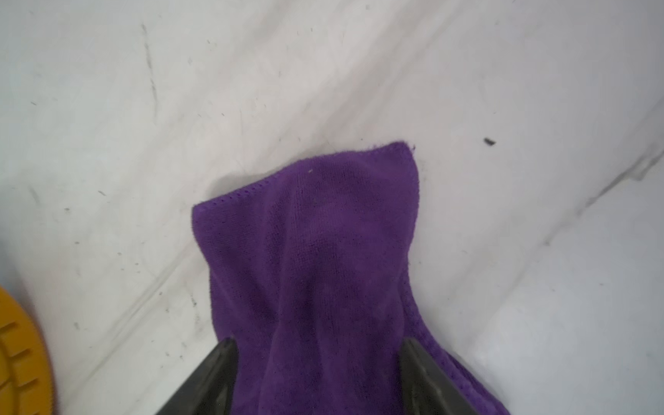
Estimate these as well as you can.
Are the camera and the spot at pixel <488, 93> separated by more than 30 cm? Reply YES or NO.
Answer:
NO
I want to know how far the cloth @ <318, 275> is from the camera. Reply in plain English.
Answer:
The distance from the camera to the cloth @ <318, 275> comes out to 10.7 cm.
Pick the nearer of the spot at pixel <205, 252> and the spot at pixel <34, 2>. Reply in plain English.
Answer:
Weighing the spot at pixel <205, 252> against the spot at pixel <34, 2> for camera distance, the nearer is the spot at pixel <205, 252>.
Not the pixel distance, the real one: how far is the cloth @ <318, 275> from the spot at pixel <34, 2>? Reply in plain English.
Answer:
distance from the cloth @ <318, 275> to the spot at pixel <34, 2> is roughly 26.3 cm
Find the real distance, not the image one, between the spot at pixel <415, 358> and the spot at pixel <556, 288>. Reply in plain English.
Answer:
A string stretched from the spot at pixel <415, 358> to the spot at pixel <556, 288> would measure 10.0 cm.
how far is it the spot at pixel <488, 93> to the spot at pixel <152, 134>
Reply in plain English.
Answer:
As the crow flies, the spot at pixel <488, 93> to the spot at pixel <152, 134> is 19.4 cm.
